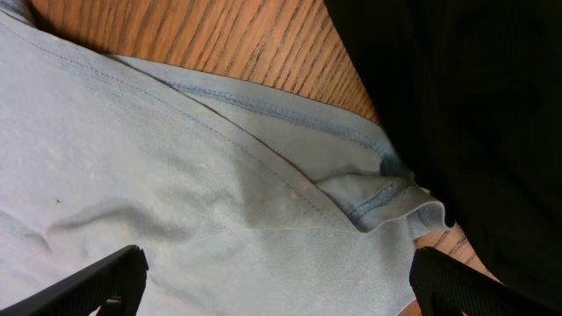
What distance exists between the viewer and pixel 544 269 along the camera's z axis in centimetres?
14.2

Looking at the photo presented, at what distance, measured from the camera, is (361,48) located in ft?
0.422

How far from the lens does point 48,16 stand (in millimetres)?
161

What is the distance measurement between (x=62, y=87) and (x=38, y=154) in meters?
0.057

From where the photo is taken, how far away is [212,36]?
0.474 feet

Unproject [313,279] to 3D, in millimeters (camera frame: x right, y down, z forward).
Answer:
(22, 76, 176)

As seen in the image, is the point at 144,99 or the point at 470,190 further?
the point at 144,99

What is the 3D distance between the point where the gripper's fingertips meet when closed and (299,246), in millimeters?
79

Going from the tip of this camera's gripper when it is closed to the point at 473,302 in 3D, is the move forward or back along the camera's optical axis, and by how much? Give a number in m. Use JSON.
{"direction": "back", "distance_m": 0.028}

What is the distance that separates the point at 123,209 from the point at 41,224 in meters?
0.077

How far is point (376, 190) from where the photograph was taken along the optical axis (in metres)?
0.145

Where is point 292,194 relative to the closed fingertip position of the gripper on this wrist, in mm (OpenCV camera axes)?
(8, -15, 60)

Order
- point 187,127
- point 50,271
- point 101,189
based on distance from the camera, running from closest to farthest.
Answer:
point 187,127
point 101,189
point 50,271

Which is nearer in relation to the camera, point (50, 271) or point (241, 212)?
point (241, 212)

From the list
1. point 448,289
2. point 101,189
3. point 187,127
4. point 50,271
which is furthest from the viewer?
point 50,271

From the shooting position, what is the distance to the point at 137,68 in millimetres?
159

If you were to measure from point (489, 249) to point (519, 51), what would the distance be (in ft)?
0.312

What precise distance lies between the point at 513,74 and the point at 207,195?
163 mm

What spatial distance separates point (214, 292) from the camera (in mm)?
196

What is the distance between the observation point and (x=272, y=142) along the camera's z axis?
15.5 cm

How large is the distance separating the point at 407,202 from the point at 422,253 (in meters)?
0.048

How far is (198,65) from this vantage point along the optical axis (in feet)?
0.495

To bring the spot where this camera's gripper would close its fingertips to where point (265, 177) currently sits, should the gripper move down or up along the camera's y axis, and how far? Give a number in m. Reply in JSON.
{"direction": "up", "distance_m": 0.023}

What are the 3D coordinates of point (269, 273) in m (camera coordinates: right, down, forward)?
(-0.006, 0.075, 0.182)

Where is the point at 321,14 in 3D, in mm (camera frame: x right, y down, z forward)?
(20, -66, 131)

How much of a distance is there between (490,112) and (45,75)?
242mm

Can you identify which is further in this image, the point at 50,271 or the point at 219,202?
the point at 50,271
